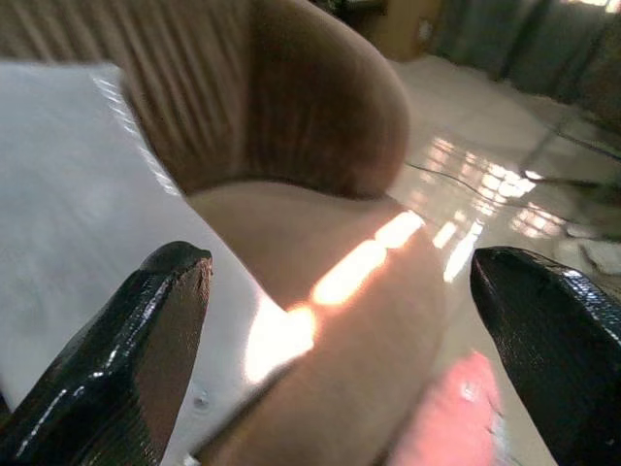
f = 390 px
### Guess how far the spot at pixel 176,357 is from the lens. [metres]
Approximately 0.078 metres.

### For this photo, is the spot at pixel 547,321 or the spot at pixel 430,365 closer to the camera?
The spot at pixel 547,321.

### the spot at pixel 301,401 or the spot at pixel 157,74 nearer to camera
The spot at pixel 301,401.

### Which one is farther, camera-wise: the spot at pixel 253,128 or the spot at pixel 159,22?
The spot at pixel 253,128.

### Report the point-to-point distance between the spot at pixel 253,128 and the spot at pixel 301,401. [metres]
Approximately 0.491 metres.

